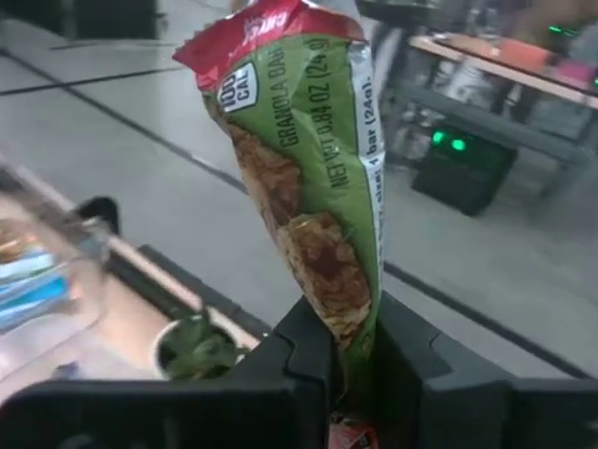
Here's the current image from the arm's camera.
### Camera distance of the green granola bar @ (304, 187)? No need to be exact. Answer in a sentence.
Relative to the camera, the green granola bar @ (304, 187) sits at a depth of 7cm.

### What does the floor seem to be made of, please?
The floor seems to be made of smooth grey concrete with dark lines across it.

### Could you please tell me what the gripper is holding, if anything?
The gripper is holding a granola bar in a green and red wrapper.

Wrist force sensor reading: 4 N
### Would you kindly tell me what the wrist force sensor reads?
The wrist force sensor reads 4 N.

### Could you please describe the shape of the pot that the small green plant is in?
The plant's pot looks round.

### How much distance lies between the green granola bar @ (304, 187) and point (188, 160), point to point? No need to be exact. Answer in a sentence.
The direct distance between the green granola bar @ (304, 187) and point (188, 160) works out to 227cm.

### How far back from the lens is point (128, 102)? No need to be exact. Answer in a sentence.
Point (128, 102) appears at a camera distance of 261cm.

